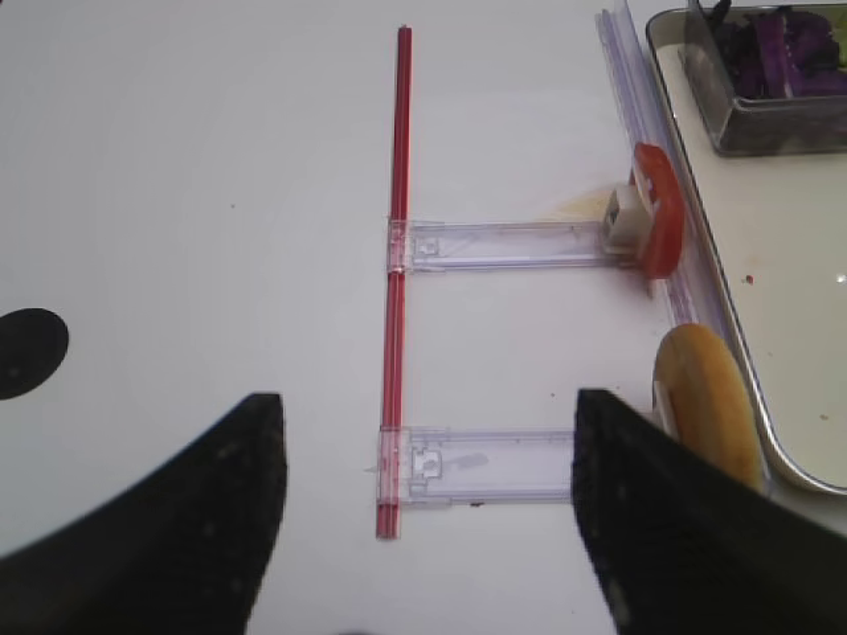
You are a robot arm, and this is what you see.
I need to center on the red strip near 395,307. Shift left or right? Left.
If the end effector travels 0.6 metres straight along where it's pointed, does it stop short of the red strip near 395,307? No.
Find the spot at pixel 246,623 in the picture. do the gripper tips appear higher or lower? Higher.
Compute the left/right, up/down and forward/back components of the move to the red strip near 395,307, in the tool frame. Left: 0.016 metres, then down: 0.083 metres, then forward: 0.253 metres.
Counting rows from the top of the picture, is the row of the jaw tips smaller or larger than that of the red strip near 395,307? Larger.
